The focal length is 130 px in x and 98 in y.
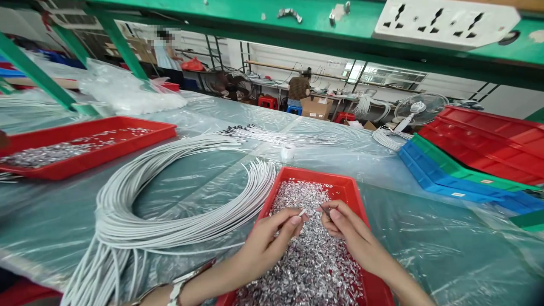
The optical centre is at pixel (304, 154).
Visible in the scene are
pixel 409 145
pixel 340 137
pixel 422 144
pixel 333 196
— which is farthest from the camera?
pixel 340 137

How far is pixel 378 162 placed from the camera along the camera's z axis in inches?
25.77

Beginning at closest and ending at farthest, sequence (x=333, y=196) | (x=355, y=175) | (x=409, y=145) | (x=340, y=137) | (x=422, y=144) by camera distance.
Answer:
(x=333, y=196), (x=355, y=175), (x=422, y=144), (x=409, y=145), (x=340, y=137)

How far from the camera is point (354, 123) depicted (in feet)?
5.458

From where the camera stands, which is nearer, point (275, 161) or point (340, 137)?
point (275, 161)

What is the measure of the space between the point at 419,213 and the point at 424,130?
0.498 metres

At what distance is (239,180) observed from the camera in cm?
43.3

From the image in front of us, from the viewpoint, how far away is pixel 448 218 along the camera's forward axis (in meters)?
0.428

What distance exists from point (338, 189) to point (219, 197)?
1.187ft

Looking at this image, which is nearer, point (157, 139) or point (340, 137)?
point (157, 139)

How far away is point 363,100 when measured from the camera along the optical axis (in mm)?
2239

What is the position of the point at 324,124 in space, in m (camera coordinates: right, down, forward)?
(0.154, -0.300, 1.006)

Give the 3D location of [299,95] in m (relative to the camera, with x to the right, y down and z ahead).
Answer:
(-0.071, -1.341, 2.285)

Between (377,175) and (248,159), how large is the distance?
0.537 meters

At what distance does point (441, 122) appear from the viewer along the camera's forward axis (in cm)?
57.6

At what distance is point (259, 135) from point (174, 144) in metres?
0.334

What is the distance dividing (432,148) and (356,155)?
0.295m

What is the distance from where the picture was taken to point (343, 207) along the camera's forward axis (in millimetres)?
208

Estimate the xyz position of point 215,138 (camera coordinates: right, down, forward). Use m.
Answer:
(-0.393, -0.091, 0.589)

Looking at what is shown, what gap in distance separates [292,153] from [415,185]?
0.535 m

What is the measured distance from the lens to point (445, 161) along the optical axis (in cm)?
47.7

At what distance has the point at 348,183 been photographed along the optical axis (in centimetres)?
45.8
